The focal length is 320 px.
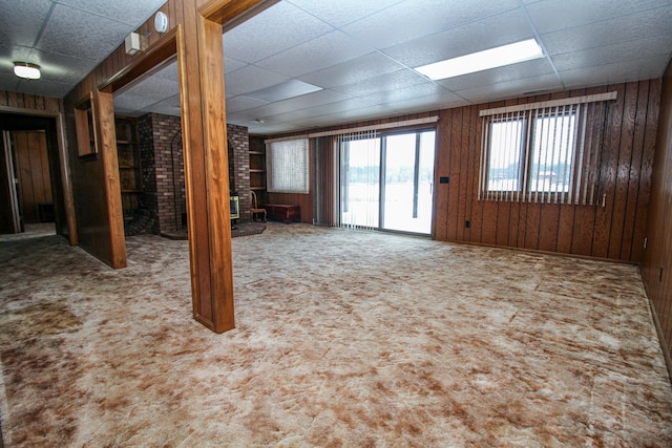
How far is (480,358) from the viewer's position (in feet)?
6.61

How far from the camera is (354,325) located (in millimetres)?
2467

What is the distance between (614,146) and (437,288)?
3220 millimetres

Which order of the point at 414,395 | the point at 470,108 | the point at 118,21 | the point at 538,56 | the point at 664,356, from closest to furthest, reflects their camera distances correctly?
1. the point at 414,395
2. the point at 664,356
3. the point at 118,21
4. the point at 538,56
5. the point at 470,108

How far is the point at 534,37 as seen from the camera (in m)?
2.86

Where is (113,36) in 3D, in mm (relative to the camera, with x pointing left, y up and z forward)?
(2041, 1727, 2943)

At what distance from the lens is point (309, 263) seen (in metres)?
4.31

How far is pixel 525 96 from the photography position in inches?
188

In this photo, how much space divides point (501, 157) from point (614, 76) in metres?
1.63

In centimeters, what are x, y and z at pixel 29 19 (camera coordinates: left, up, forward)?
(248, 166, 260)

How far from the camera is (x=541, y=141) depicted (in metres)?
4.71

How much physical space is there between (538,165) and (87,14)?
5.51m

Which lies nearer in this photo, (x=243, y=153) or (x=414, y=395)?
(x=414, y=395)

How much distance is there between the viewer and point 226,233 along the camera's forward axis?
90.1 inches

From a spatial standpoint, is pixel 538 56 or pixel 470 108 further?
pixel 470 108

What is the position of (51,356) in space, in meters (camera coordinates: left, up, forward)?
(1.82, -0.85, 2.05)

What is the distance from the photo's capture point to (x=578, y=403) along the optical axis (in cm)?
162

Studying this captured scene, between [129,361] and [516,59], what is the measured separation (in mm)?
4392

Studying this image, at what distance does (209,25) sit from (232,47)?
1.10 metres

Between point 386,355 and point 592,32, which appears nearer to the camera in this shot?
point 386,355

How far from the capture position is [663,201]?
2.89 m

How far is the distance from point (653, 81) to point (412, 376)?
4.81 meters

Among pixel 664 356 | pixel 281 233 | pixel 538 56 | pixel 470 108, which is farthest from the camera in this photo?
pixel 281 233
